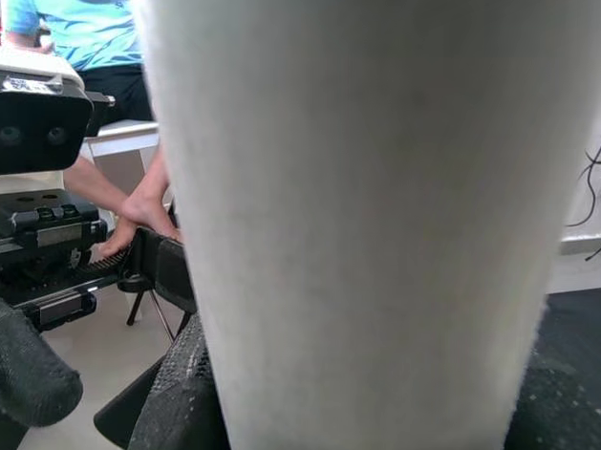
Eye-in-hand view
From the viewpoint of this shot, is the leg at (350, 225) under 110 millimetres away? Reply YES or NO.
YES.

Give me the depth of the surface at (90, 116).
163 millimetres.

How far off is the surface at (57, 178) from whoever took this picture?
183 millimetres.

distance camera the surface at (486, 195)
45 millimetres.

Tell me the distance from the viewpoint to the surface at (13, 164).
152 millimetres.

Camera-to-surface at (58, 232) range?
170 millimetres.

